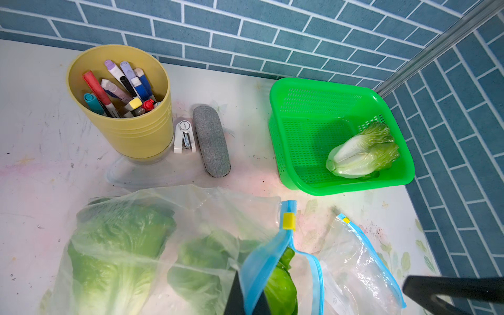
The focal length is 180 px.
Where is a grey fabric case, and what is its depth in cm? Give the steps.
Position in the image: (205, 119)
Opposite edges: (202, 105), (220, 177)
Span in the image = √((220 - 202)² + (177 - 105)²) = 74 px
True span ≈ 16.3 cm
Depth = focal length · true span / span in the image = 180 · 16.3 / 74 = 39.6 cm
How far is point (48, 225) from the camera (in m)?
0.28
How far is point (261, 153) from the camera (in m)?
0.44
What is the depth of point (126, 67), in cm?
25.7
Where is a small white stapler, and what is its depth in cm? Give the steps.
Position in the image: (184, 136)
Opposite edges: (182, 121), (184, 149)
Span in the image = √((184 - 182)² + (149 - 121)²) = 28 px
True span ≈ 5.7 cm
Depth = focal length · true span / span in the image = 180 · 5.7 / 28 = 36.6 cm
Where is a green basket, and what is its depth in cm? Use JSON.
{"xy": [323, 113], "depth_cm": 53.8}
